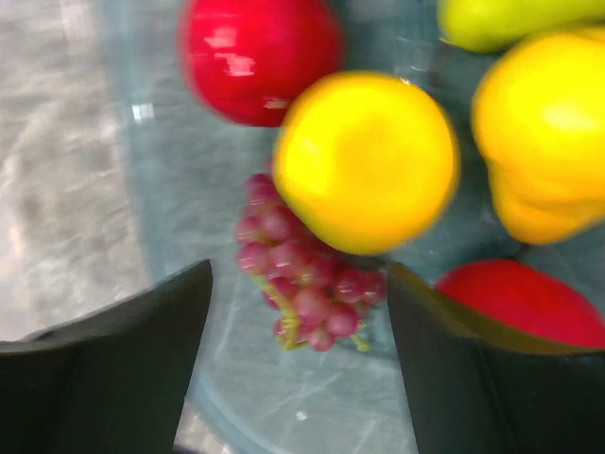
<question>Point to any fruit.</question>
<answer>[364, 161]</answer>
